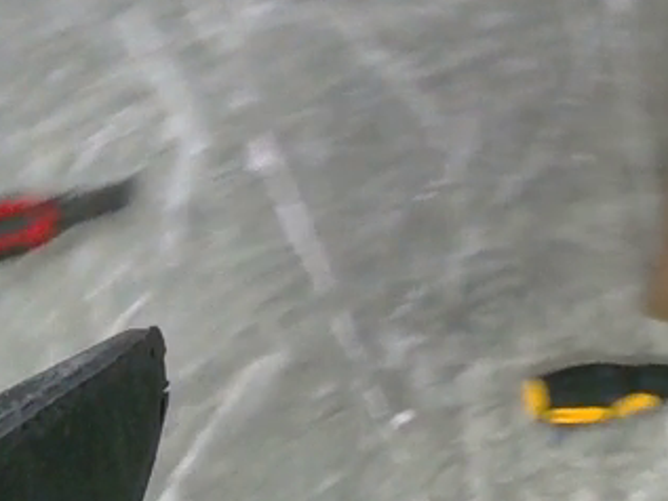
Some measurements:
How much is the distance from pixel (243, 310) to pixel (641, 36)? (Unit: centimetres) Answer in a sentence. Pixel (243, 310) and pixel (641, 36) are 28.4 cm apart.
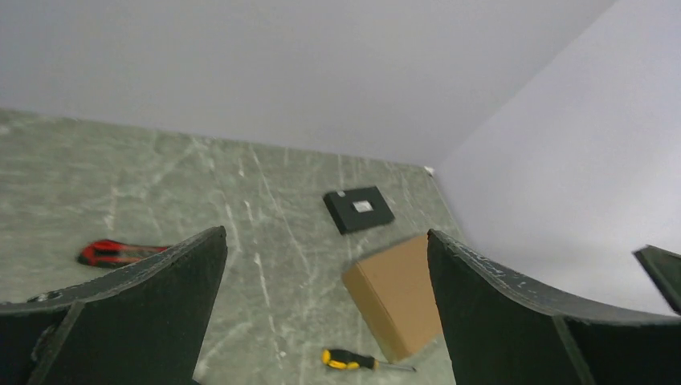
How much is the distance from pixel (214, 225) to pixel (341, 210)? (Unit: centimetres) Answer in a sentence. Pixel (214, 225) and pixel (341, 210) are 26.9 cm apart.
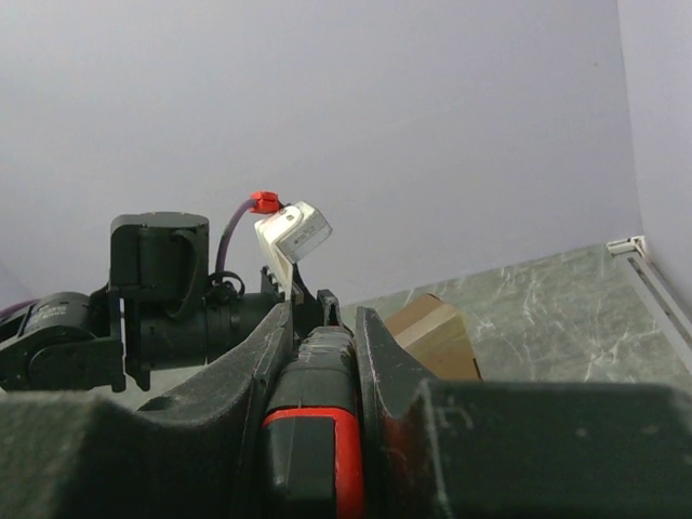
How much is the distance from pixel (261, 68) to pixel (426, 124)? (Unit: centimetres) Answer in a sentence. Pixel (261, 68) and pixel (426, 124) are 26.4 cm apart.
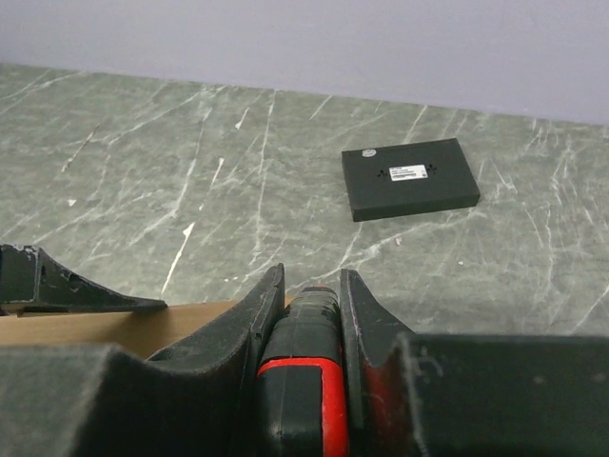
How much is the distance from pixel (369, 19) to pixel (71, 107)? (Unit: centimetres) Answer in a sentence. Pixel (369, 19) and pixel (71, 107) are 49.4 cm apart.
